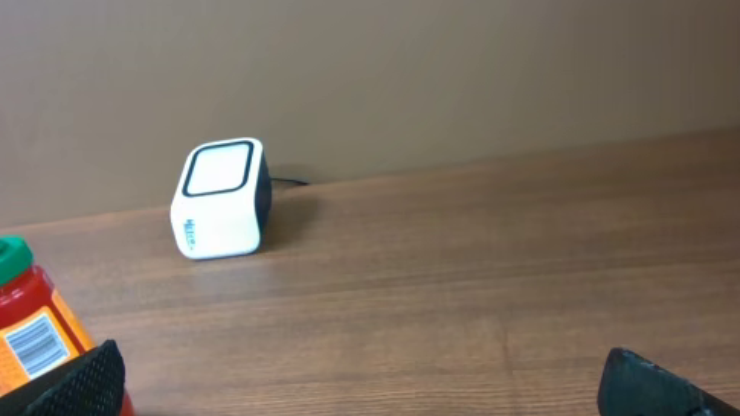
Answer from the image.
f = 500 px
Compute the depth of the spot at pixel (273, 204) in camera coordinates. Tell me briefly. That's 0.608 metres.
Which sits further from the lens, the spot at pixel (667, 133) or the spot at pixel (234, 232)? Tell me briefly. The spot at pixel (667, 133), I'd say.
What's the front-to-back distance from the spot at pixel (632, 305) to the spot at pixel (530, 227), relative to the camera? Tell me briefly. by 0.112 metres
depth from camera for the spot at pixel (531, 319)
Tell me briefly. 0.369 metres from the camera.
